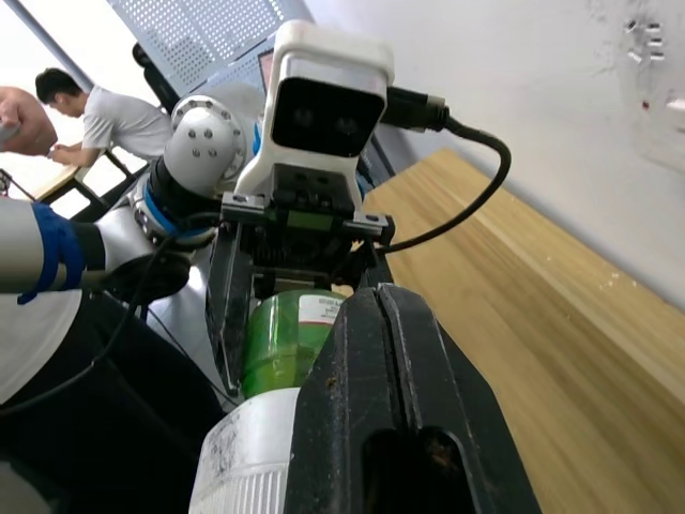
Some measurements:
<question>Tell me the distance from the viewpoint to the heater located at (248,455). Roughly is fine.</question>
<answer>Around 4 inches</answer>
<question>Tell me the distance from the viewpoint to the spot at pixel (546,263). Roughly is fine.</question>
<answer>Around 18 inches</answer>
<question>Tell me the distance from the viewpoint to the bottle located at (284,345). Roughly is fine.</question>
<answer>Around 5 inches</answer>
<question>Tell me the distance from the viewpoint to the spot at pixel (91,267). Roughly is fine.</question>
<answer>Around 13 inches</answer>
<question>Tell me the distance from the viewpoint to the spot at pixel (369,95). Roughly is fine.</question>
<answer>Around 6 inches</answer>
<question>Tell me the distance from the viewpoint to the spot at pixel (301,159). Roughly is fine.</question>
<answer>Around 7 inches</answer>
